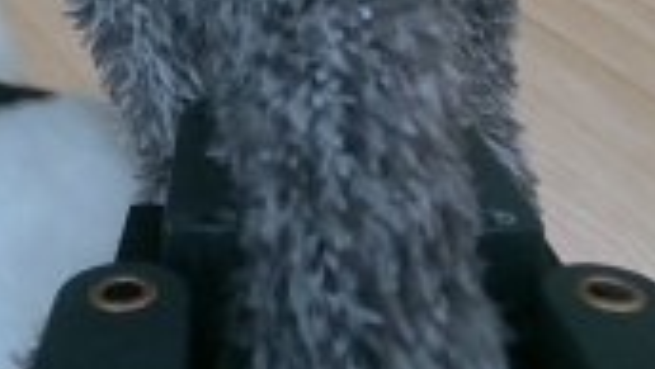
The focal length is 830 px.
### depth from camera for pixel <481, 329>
Approximately 7.5 centimeters.

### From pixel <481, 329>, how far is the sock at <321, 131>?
Around 2.3 centimeters.

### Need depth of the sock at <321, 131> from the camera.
Roughly 8.0 centimeters.

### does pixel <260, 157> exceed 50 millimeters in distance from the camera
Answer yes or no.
yes

